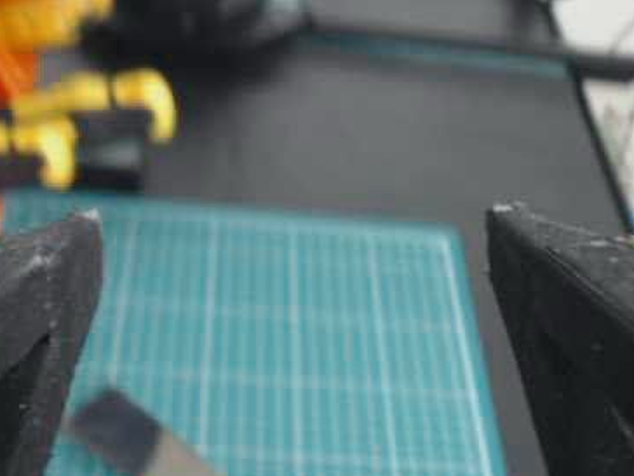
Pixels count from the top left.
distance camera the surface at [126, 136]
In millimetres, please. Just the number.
467
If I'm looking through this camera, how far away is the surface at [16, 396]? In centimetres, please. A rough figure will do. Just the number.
13
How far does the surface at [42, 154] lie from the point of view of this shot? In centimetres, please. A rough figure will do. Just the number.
44
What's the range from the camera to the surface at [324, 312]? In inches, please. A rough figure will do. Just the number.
26
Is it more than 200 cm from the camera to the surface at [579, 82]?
nope
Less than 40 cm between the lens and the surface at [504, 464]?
nope
